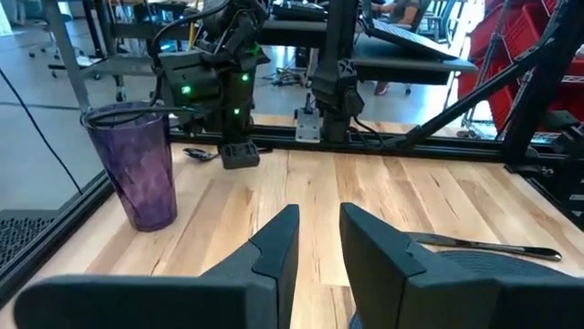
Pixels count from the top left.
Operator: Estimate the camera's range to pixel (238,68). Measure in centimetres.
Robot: approx. 41 centimetres
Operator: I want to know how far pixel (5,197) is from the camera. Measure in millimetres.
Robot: approx. 1687 millimetres
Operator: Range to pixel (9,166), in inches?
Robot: approx. 77 inches
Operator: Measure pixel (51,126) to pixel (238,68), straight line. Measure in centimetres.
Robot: approx. 288 centimetres
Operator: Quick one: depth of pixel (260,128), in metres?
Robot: approx. 0.66 metres
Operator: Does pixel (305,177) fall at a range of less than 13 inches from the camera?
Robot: nope
